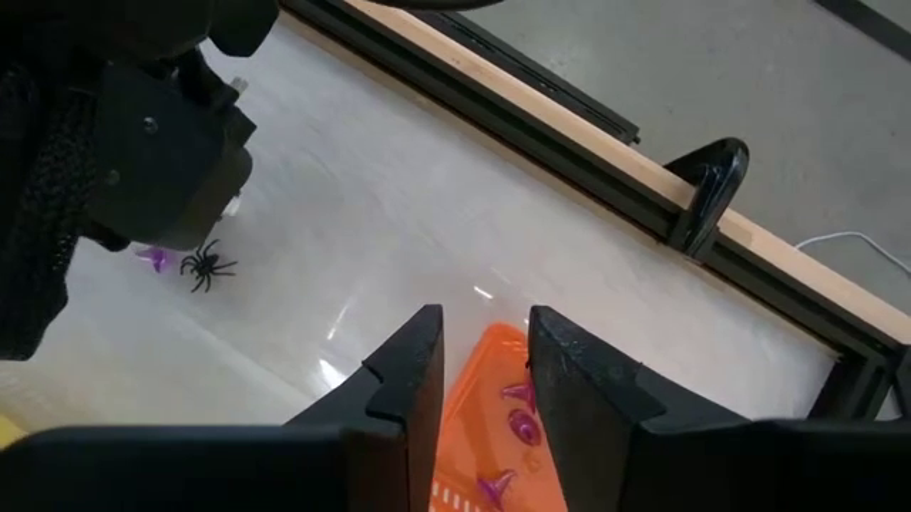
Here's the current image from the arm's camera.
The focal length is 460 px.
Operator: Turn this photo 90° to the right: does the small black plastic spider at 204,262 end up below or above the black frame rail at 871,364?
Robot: above
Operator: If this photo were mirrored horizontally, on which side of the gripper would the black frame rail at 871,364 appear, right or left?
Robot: left
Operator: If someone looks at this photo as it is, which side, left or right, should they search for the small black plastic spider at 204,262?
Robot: left
